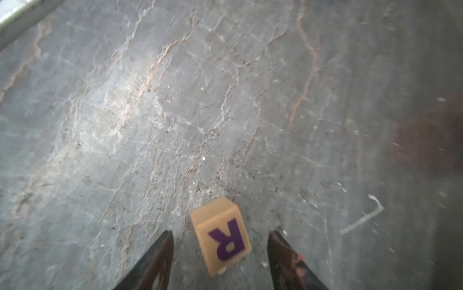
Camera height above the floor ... 12.8 centimeters
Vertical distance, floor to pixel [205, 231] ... 3.2 centimeters
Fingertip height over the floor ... 3.3 centimeters
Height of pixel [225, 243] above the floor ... 3.2 centimeters
